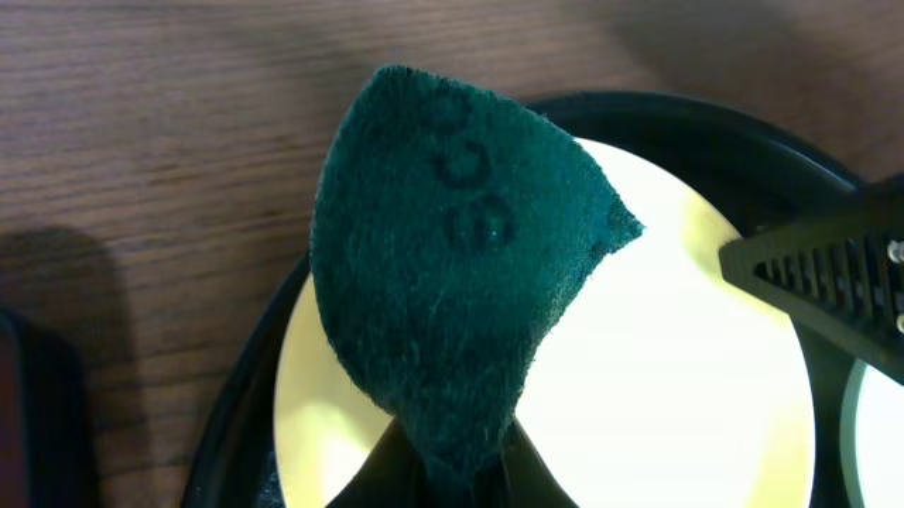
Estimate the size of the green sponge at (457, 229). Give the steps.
Physical size ≈ 5.0 cm
Edges: (359, 387), (530, 113)
Apparent size = √((530 - 359)² + (387 - 113)²) = 323 px
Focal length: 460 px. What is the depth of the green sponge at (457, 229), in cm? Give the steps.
Depth = focal length × physical size / apparent size = 460 × 5.0 / 323 = 7.1 cm
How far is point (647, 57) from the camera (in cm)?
23.9
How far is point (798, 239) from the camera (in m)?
0.141
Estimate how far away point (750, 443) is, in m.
0.174
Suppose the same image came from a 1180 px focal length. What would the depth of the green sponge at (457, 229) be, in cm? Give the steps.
Depth = focal length × physical size / apparent size = 1180 × 5.0 / 323 = 18.3 cm
